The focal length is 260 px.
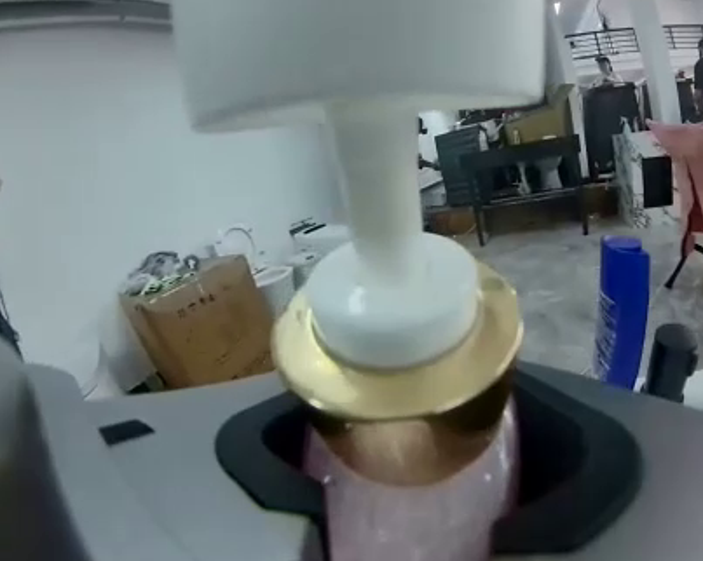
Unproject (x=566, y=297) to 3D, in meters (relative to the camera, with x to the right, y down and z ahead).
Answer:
(1.123, 0.138, 1.116)

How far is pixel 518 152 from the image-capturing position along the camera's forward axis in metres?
1.728

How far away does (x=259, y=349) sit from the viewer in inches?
58.65

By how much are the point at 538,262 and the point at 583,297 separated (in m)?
0.552

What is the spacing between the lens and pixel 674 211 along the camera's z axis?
3.418 ft

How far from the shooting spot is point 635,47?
2474 millimetres

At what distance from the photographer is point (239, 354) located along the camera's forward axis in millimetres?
1404

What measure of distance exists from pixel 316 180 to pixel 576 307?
281.2 centimetres

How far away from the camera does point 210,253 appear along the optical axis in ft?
6.551

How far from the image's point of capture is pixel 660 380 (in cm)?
13.8

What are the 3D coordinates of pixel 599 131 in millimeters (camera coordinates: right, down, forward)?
(2306, -1387, 1508)

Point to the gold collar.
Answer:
(396, 391)

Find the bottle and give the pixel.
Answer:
(403,511)

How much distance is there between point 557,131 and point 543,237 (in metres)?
1.057

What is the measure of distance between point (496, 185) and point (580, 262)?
4.716 ft

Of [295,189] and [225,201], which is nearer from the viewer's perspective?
[225,201]

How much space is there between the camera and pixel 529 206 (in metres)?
2.058

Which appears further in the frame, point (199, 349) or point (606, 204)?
point (606, 204)

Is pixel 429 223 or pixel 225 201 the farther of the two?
pixel 429 223
